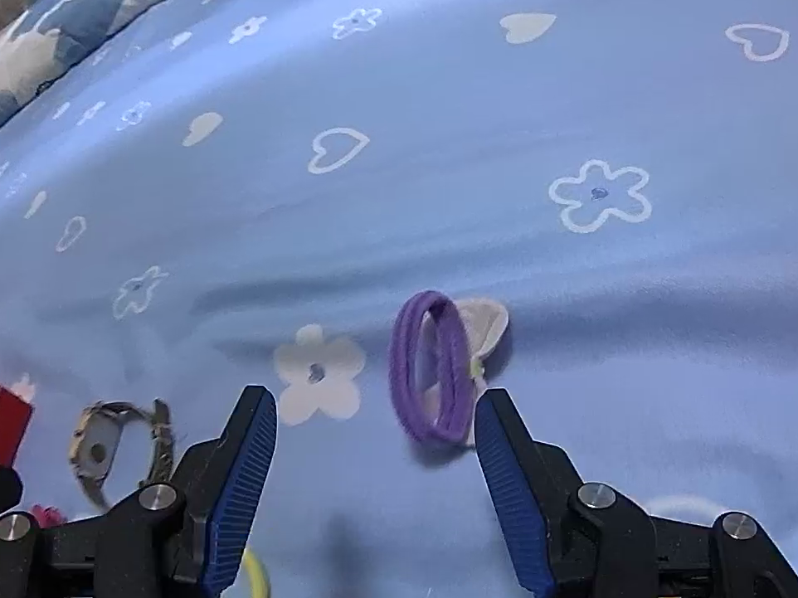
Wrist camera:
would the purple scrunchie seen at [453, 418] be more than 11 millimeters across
yep
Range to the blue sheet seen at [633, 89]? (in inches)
roughly 8.3 inches
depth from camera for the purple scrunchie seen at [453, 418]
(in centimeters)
roughly 15.4 centimeters
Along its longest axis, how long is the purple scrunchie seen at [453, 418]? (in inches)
roughly 1.9 inches
